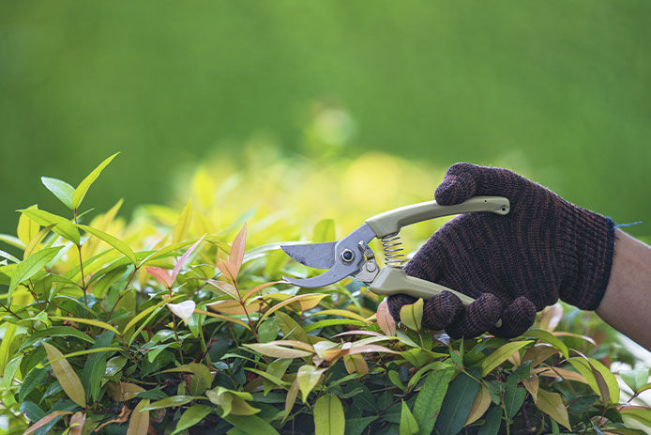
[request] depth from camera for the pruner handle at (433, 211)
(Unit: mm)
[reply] Roughly 636 mm from the viewpoint.
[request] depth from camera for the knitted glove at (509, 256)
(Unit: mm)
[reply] Roughly 666 mm from the viewpoint.
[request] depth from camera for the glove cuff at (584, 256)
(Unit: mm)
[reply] Roughly 678 mm from the viewpoint.
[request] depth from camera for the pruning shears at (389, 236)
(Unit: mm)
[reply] Roughly 634 mm from the viewpoint.
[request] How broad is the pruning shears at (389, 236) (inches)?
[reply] Around 2.4 in across.
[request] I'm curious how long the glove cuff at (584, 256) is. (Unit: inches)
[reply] It measures roughly 3.3 in.
